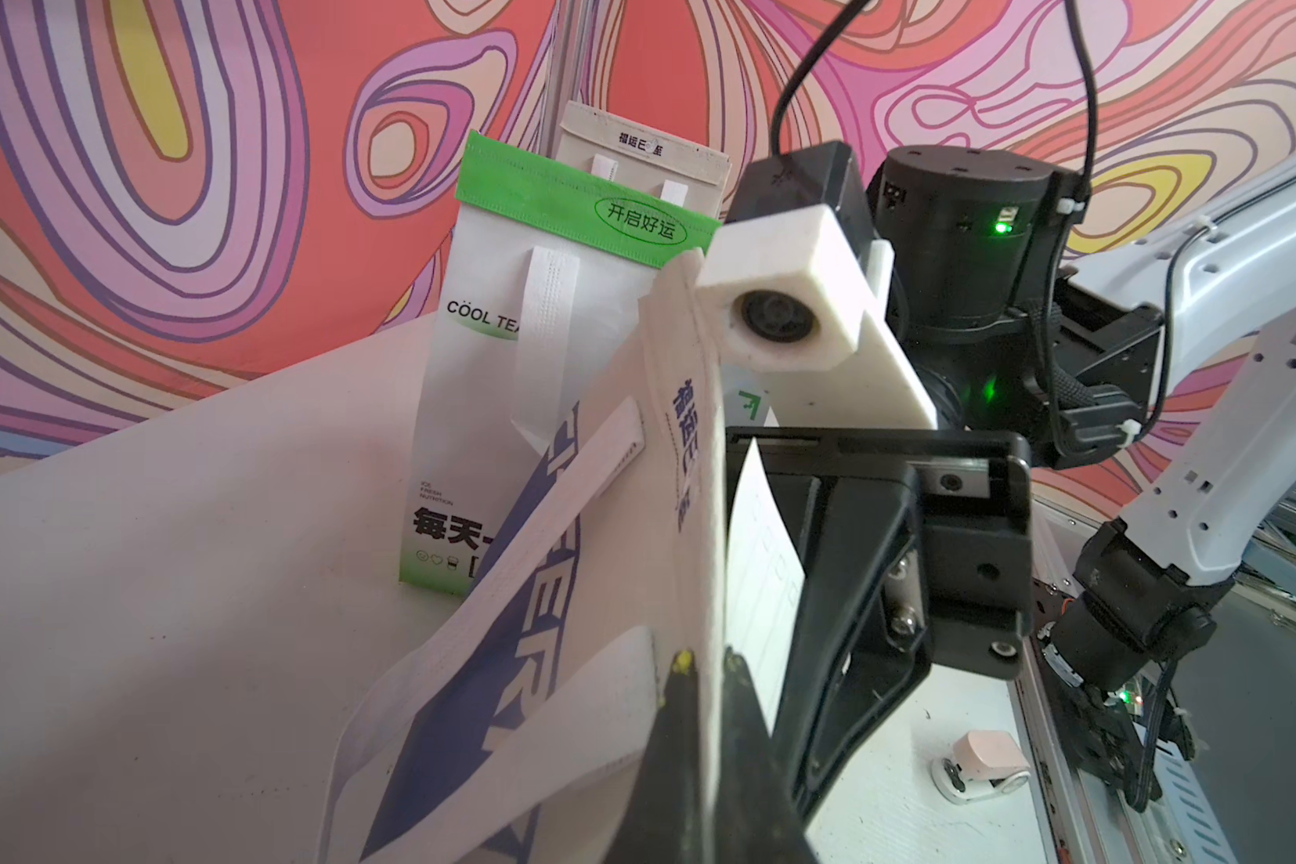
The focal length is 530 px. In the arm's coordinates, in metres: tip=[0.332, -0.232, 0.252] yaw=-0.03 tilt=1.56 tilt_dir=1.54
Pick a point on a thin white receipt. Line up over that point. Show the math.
Thin white receipt: at (759, 566)
Where the gripper would land: (700, 683)
Gap right in the image ≈ 0.012 m
Gap up in the image ≈ 0.025 m
Image right, in the arm's axes = (cos(yaw), sin(yaw)) = (cos(-0.03), sin(-0.03)) = (1.000, -0.030)
Image up, in the arm's axes = (-sin(yaw), cos(yaw)) = (0.030, 1.000)
Move = gap right · image right + gap up · image up = 0.012 · (1.000, -0.030) + 0.025 · (0.030, 1.000) = (0.013, 0.025) m
Target = tip + move = (0.332, -0.232) + (0.013, 0.025) = (0.345, -0.207) m
Distance to move = √(0.013² + 0.025²) = 0.028 m
Already lined up (within 0.02 m)? 0.028 ≥ 0.02, so no
